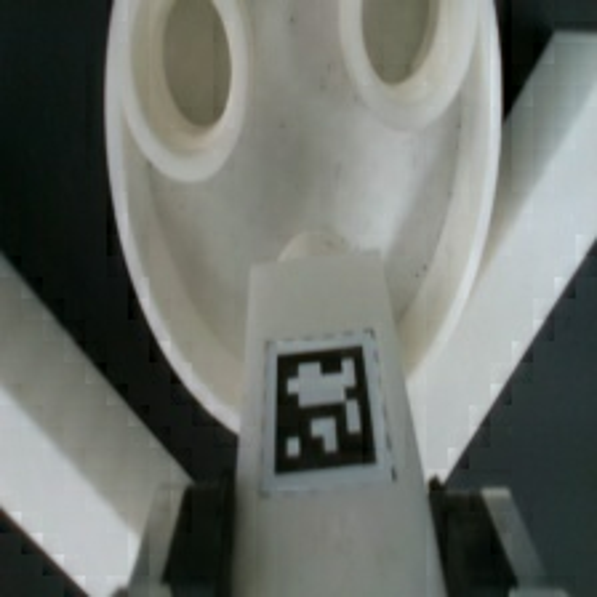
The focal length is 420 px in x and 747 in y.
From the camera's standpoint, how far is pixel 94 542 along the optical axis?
12.9 cm

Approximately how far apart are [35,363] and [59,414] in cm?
1.2

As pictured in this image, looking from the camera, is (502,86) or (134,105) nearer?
(134,105)

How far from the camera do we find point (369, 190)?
13.7 centimetres

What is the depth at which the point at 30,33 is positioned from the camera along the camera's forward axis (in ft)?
0.421

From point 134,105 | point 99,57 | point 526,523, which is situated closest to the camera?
point 134,105

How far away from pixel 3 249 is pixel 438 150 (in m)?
0.143

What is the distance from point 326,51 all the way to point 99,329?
0.094 m

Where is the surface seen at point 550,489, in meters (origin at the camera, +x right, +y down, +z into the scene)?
(0.101, 0.045, 0.173)

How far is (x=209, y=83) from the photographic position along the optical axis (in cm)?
12.8

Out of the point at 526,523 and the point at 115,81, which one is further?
the point at 526,523

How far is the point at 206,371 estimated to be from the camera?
0.444ft

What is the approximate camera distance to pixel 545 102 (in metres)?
0.129

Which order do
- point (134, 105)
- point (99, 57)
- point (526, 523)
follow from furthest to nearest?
point (526, 523) → point (99, 57) → point (134, 105)

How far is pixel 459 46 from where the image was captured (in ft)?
0.358

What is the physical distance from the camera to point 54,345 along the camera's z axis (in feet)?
0.453

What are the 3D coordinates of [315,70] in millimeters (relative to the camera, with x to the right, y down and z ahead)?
(4, -39, 130)

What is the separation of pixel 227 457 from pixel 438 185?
0.094 m

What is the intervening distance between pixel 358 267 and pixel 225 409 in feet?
0.191

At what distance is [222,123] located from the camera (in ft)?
0.373

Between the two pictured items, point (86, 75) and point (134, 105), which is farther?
point (86, 75)

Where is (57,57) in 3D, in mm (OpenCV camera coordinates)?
(-76, -41, 130)

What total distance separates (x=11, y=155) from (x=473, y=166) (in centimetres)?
14.4
